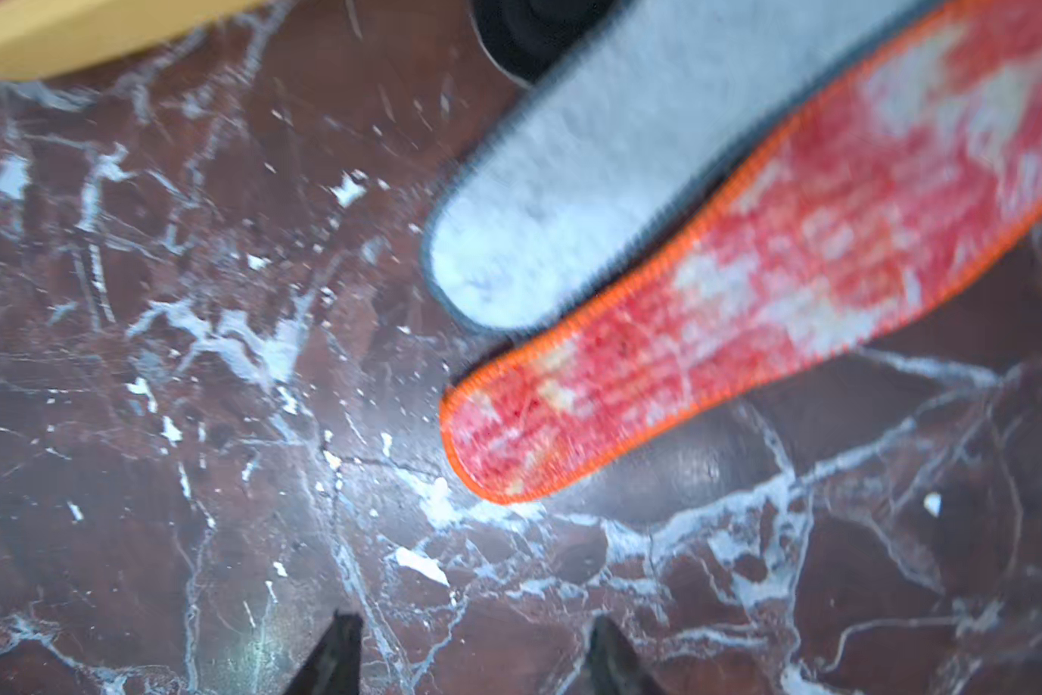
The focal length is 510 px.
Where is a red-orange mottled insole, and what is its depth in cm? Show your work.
Location: (905, 178)
Opposite edges: (751, 158), (889, 329)
Span in the image = sqrt((889 - 751)**2 + (329 - 158)**2) = 220 px
Real span ~ 6.8 cm
Distance from the camera = focal length * real span / span in the image = 510 * 6.8 / 220 = 15.8 cm
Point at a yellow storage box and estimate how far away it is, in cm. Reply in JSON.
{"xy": [108, 1], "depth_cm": 12.5}
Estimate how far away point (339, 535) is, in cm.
24.2
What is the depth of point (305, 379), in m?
0.22
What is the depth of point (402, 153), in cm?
19.0
